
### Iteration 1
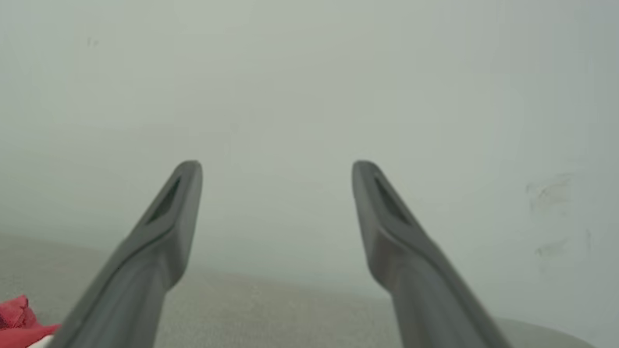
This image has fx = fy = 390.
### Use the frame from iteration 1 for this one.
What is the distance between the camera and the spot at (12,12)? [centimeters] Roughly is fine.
54 cm


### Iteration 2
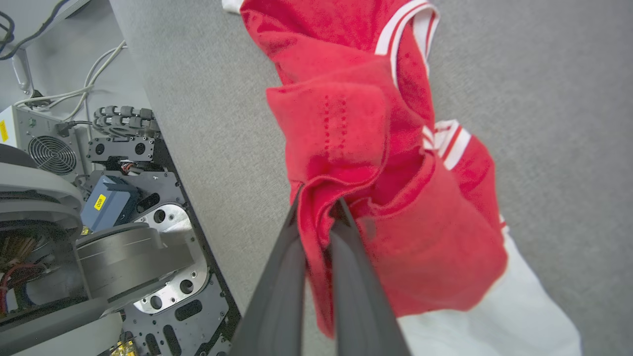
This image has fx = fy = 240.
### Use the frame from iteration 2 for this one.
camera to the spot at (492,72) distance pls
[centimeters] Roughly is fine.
18 cm

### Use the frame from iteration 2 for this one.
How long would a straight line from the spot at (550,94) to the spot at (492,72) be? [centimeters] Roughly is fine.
5 cm

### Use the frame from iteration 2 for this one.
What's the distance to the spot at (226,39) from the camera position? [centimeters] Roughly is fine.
23 cm

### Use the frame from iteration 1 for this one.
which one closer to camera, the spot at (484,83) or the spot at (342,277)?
the spot at (484,83)

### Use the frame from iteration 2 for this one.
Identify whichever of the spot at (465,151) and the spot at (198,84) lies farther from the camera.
the spot at (198,84)

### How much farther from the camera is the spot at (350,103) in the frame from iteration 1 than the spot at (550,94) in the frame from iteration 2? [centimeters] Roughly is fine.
39 cm

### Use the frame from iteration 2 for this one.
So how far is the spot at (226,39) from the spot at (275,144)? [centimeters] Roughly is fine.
12 cm

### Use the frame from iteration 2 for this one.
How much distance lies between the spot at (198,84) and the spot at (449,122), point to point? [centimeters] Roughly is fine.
23 cm

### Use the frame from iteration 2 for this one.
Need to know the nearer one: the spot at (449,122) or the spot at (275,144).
the spot at (449,122)

